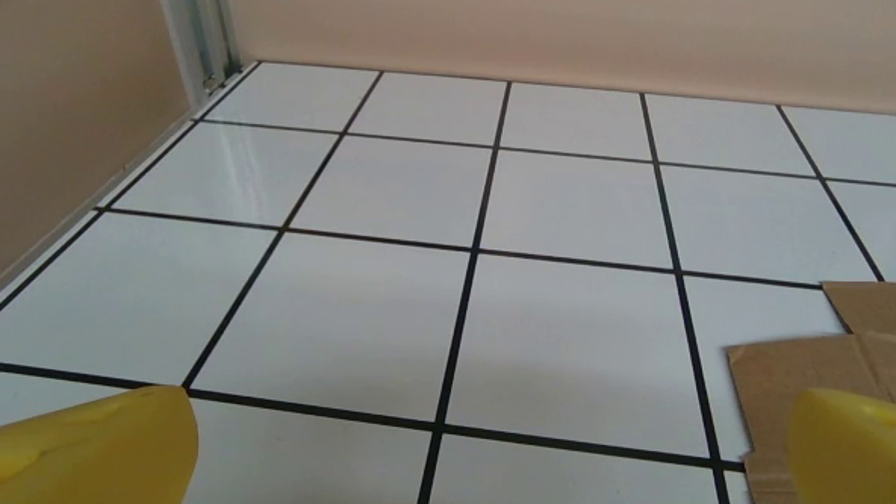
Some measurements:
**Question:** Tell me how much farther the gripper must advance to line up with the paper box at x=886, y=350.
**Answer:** approximately 130 millimeters

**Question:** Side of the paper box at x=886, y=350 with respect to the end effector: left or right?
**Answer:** right

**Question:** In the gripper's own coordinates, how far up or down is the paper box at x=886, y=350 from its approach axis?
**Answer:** 97 millimeters down

